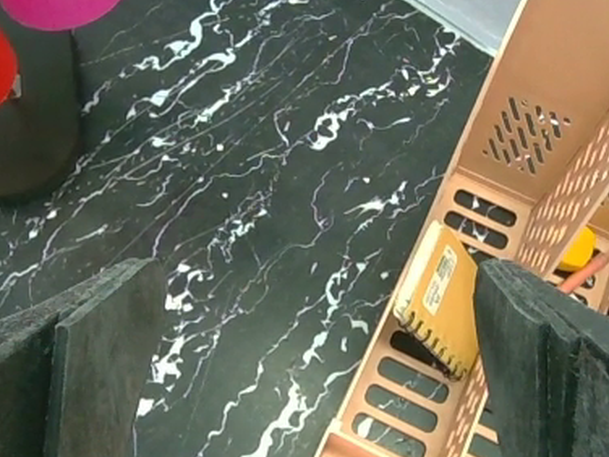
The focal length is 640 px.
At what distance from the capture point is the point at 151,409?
1.623 ft

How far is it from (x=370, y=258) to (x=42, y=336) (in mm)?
455

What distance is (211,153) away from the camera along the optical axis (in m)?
0.582

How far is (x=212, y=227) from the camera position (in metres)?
0.553

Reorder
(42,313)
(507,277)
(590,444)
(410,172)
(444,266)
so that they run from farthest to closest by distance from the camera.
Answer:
(410,172), (444,266), (507,277), (42,313), (590,444)

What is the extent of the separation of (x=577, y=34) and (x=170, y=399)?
0.384 metres

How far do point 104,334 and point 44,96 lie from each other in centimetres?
52.3

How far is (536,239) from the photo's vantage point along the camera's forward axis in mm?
475

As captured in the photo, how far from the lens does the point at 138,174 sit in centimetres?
57.4

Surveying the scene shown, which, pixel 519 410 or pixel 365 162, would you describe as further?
pixel 365 162

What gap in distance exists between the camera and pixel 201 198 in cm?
56.4

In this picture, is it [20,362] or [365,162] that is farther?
[365,162]

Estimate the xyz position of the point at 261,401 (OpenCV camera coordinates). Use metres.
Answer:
(-0.032, 0.132, 0.497)

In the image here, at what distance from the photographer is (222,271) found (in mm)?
538

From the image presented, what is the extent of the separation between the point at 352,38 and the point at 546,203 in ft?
0.872

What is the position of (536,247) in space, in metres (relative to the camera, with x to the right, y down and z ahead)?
(0.172, 0.014, 0.462)

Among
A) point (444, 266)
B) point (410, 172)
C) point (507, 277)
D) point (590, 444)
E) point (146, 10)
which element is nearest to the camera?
point (590, 444)

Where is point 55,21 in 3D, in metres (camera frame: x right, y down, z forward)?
(-0.158, -0.132, 0.409)

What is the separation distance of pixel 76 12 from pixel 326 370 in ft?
1.025

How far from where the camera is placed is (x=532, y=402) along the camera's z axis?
0.359 ft

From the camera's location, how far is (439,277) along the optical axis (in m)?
0.456

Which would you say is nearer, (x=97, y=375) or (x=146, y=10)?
(x=97, y=375)

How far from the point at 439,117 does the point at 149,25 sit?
0.994 ft
